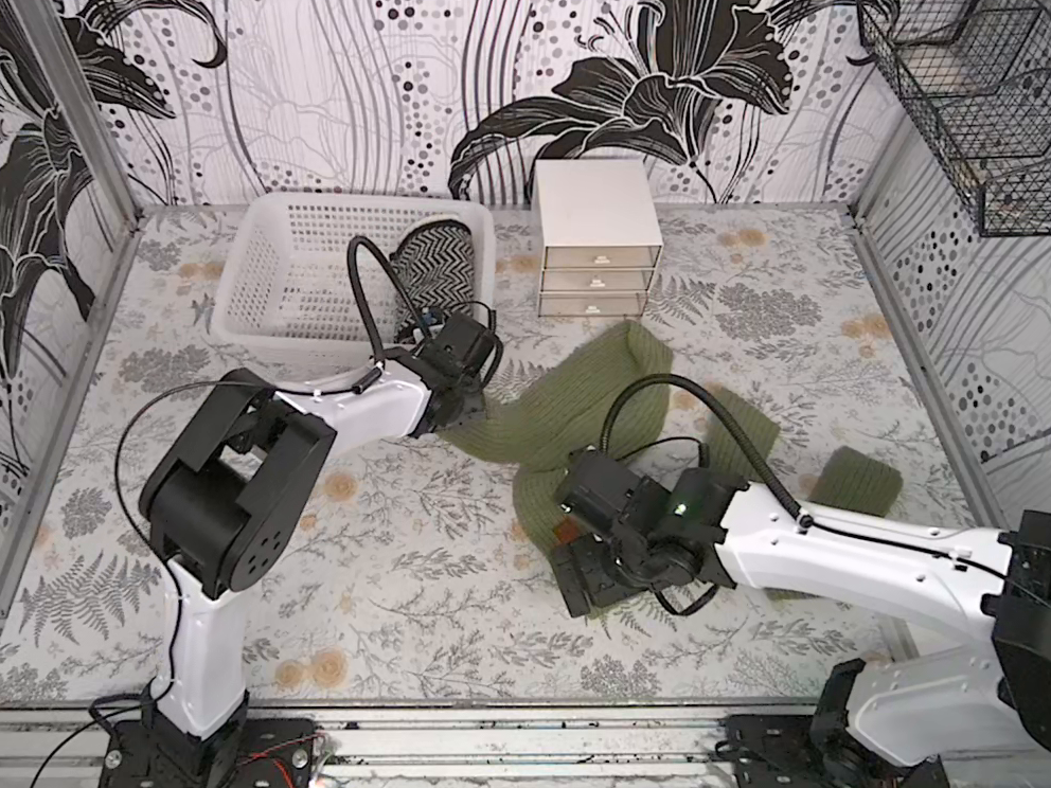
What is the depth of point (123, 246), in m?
1.26
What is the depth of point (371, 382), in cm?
64.7
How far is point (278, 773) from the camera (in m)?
0.74
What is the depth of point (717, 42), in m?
1.06
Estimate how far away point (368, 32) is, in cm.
104.0
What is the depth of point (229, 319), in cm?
100.1
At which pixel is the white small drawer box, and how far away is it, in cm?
(600, 227), 102.0 cm
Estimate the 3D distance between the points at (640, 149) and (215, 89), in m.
0.64
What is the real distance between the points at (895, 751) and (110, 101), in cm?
116.4
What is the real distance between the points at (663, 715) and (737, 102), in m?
0.81
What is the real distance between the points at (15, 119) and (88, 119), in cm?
14.4
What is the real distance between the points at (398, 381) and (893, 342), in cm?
76.8
